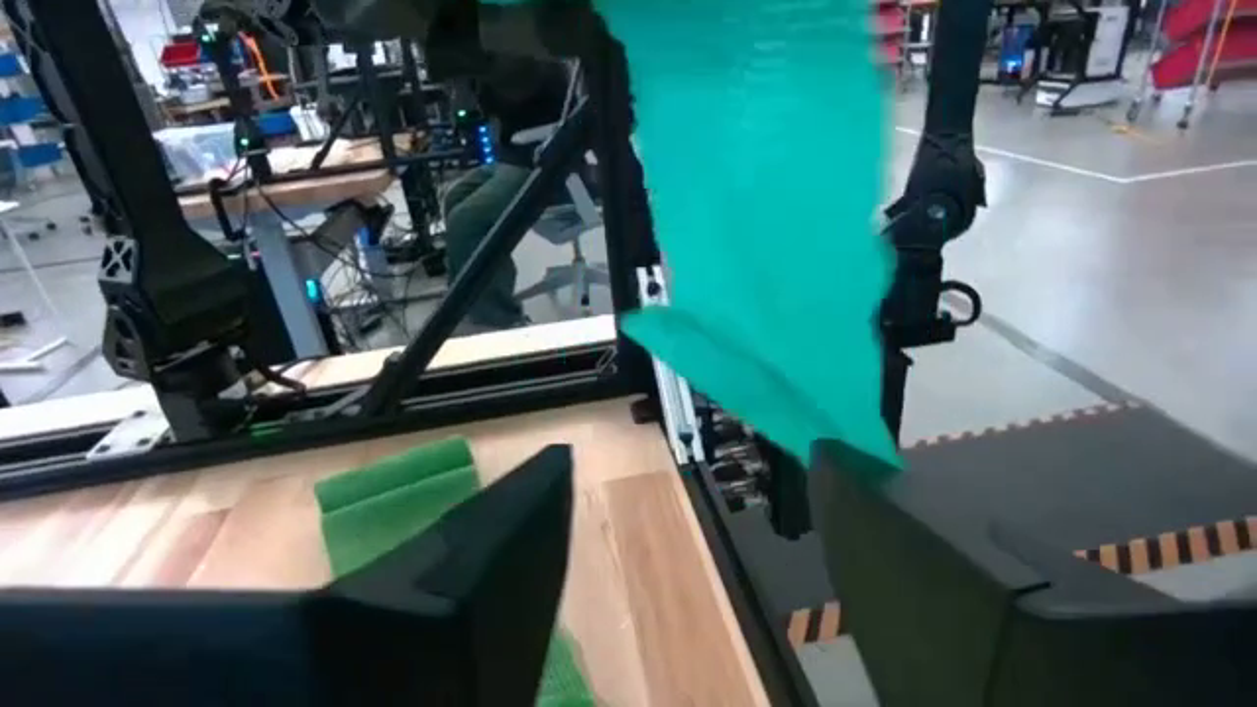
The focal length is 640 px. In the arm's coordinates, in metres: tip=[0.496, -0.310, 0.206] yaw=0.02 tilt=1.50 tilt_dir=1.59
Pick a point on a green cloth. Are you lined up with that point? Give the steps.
Green cloth: pixel (385, 499)
Going straight down, the gripper lands: below the image
Gap right in the image ≈ -0.191 m
Gap up in the image ≈ 0.258 m
Image right, in the arm's axes = (cos(yaw), sin(yaw)) = (cos(0.02), sin(0.02)) = (1.000, 0.020)
Image up, in the arm's axes = (-sin(yaw), cos(yaw)) = (-0.020, 1.000)
Move = gap right × image right + gap up × image up = -0.191 × (1.000, 0.020) + 0.258 × (-0.020, 1.000) = (-0.196, 0.254) m
Goal = tip + move = (0.496, -0.310) + (-0.196, 0.254) = (0.300, -0.056) m
Length of the move = √((-0.196)² + 0.254²) = 0.321 m
Lined up (within 0.02 m)? 0.321 ≥ 0.02, so no
